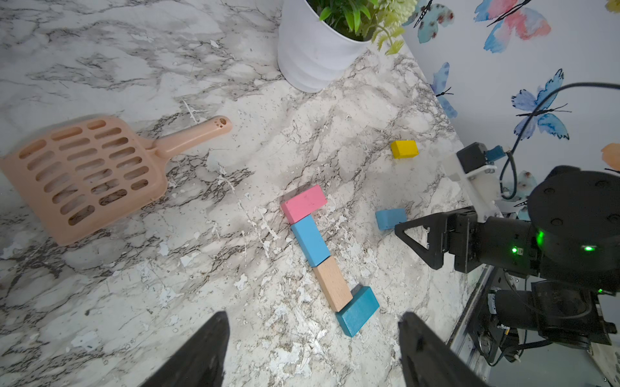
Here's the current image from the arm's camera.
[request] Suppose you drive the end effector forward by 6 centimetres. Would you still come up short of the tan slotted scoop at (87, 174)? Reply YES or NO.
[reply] YES
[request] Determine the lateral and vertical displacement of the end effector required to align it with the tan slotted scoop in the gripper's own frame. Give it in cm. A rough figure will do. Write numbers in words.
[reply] left by twenty centimetres; up by two centimetres
